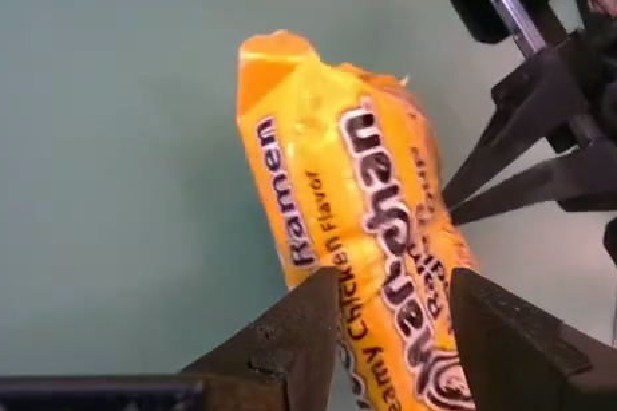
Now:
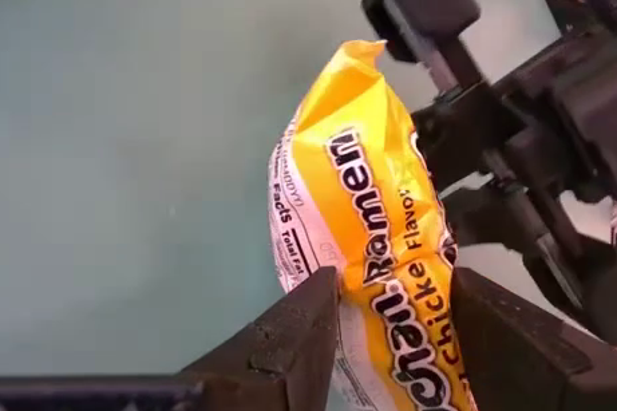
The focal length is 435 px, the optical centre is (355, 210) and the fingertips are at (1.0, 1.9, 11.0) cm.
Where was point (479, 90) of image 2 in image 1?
[575, 40]
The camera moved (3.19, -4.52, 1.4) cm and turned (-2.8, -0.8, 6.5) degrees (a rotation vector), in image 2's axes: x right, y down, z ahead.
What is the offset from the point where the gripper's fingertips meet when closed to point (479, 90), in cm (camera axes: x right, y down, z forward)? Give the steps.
Match in image 1: (575, 40)
Lens distortion: small
Without the rotation = (575, 40) rotated by (2.8, 0.8, -6.5) degrees = (565, -11)
Disparity in y = -11 - 90 = -101 px
Pixels from centre = -11 - 210 = -221 px
Depth = (focal length · move down - pixels from centre · move ahead) / disparity = (435 · (-4.52) - (-221) · 1.4) / (-101) = (-1966.2 - (-309.4)) / (-101) = -1656.8 / (-101) = 16.4 cm
Right of the camera = (x - centre x) · depth / focal length = (479 - 355) · 16.4 / 435 = 4.7 cm
Down from the camera = (y - centre y) · depth / focal length = (90 - 210) · 16.4 / 435 = -4.5 cm
Offset = (right, down, depth) - fingertips = (4.7, -4.5, 16.4) - (1.0, 1.9, 11.0) = (3.7, -6.4, 5.4) cm
If I closed now, would that point be between the fingertips? no
